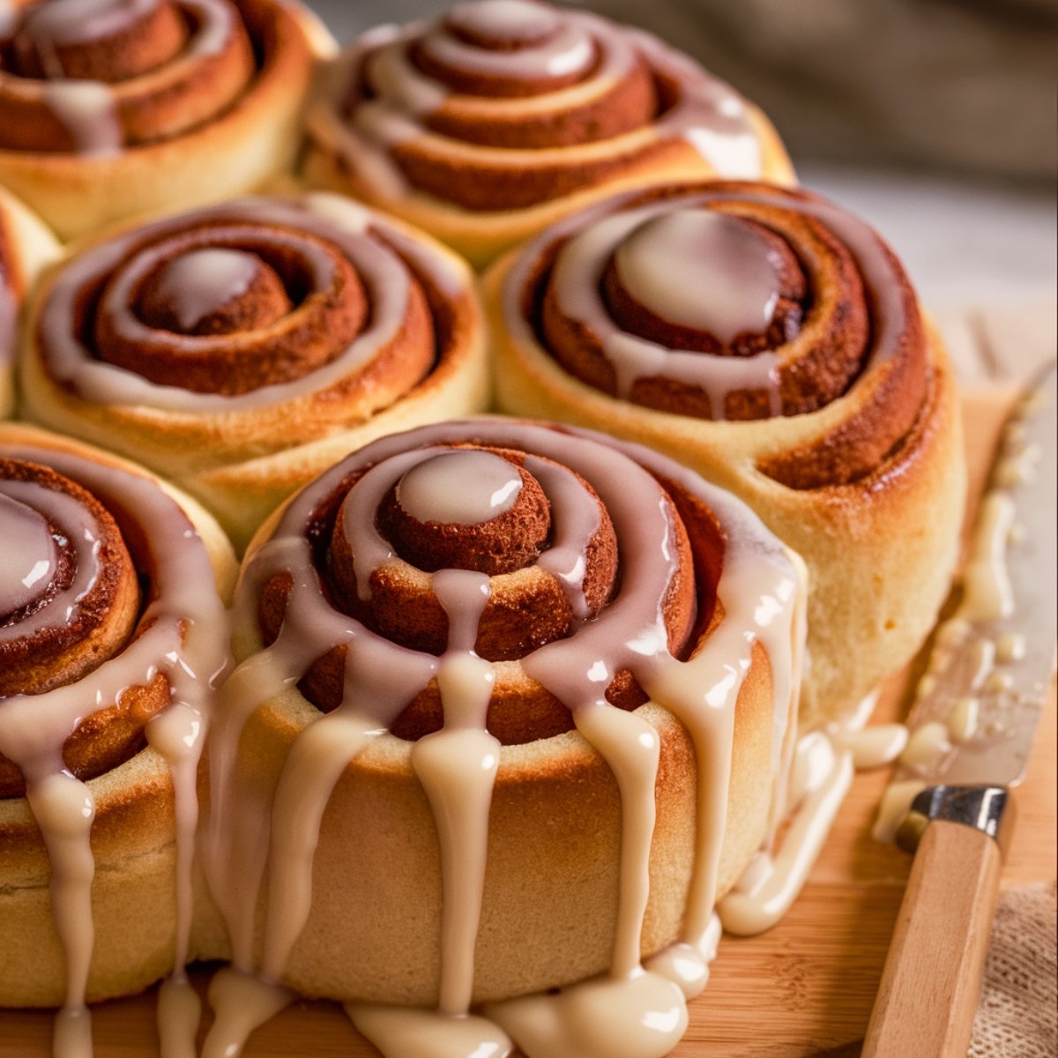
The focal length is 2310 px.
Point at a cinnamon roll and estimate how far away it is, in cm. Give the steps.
Pixel: (760, 390)
Opposite edges: (586, 212), (946, 588)
Span in pixels = √((946 - 586)² + (588 - 212)²) = 521 px
Actual span ≈ 8.2 cm
Depth = focal length × actual span / span in pixels = 2310 × 8.2 / 521 = 36.4 cm
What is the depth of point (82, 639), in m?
0.32
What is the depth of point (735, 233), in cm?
37.0
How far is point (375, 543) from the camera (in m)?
0.32
